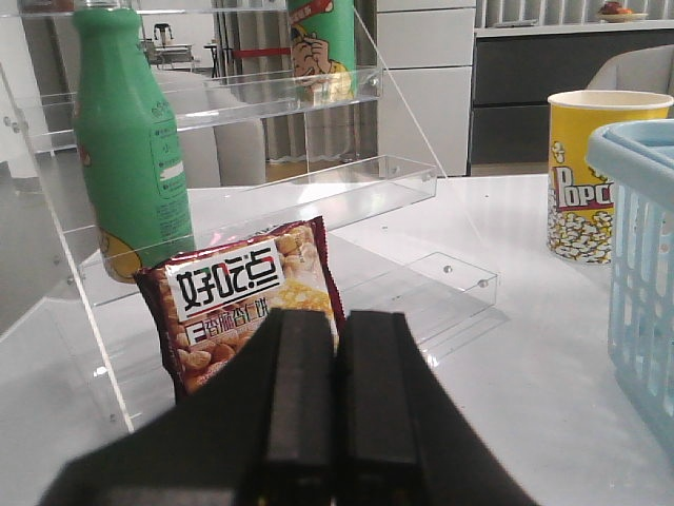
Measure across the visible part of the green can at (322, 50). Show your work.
Actual size ≈ 6.1 cm
Opposite edges: (292, 51), (354, 49)
Size in the image = √((354 − 292)² + (51 − 49)²) = 62 px
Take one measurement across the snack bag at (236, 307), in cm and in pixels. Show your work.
Actual size ≈ 13.2 cm
Opposite edges: (159, 333), (330, 277)
Size in the image = √((330 − 159)² + (333 − 277)²) = 180 px
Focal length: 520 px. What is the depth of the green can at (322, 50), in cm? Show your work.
Depth = focal length × actual size ÷ size in the image = 520 × 6.1 ÷ 62 = 51.2 cm
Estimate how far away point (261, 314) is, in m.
0.365
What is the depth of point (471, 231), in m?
0.692
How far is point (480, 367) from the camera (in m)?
0.422
